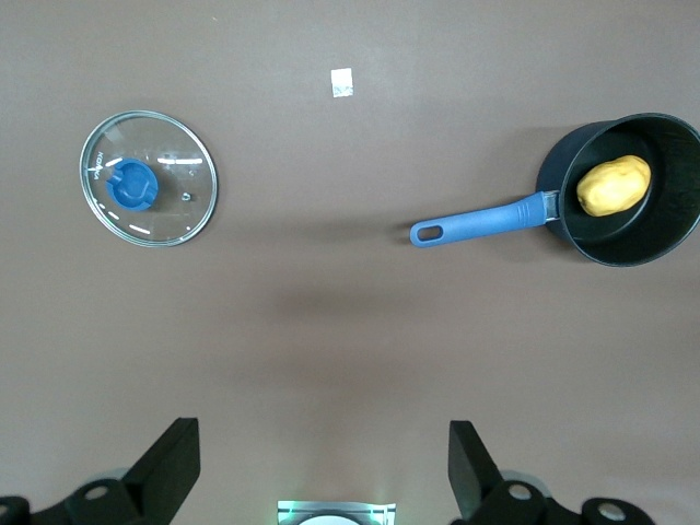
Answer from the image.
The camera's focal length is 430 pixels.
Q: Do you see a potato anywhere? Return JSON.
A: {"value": true}
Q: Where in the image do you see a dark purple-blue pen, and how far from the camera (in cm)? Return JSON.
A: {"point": null, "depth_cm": null}
